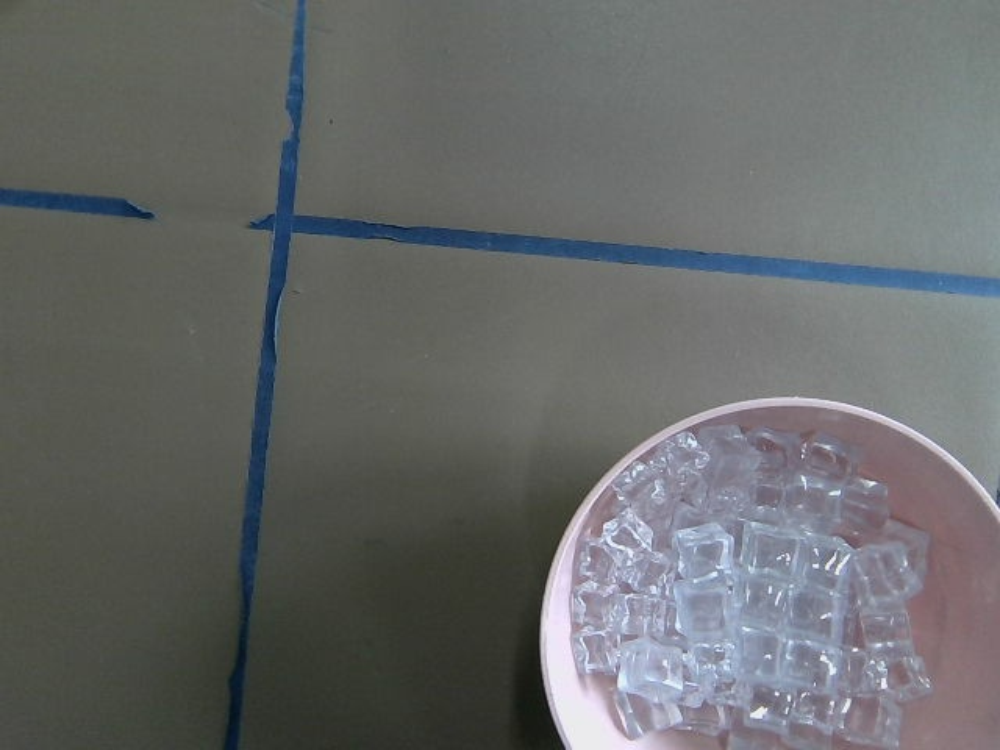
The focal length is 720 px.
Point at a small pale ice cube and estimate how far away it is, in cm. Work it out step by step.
Location: (596, 647)
Endpoints: (572, 651), (617, 651)
Apparent size = 617 - 572 = 45 px
Real size ≈ 2.2 cm
Depth = focal length × real size / apparent size = 720 × 2.2 / 45 = 35.2 cm
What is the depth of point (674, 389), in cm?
39.2
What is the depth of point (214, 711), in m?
0.41
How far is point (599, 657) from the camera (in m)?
0.34
